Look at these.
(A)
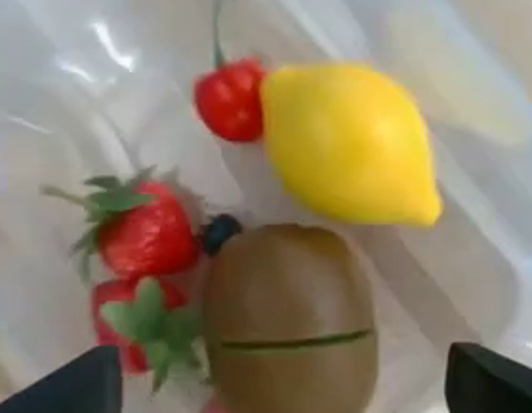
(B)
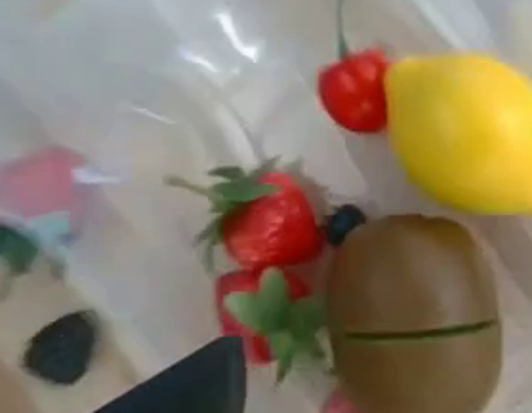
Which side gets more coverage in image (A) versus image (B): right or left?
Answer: Right
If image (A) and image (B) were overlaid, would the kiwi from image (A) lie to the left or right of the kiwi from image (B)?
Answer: Left
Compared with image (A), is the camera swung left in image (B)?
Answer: Yes
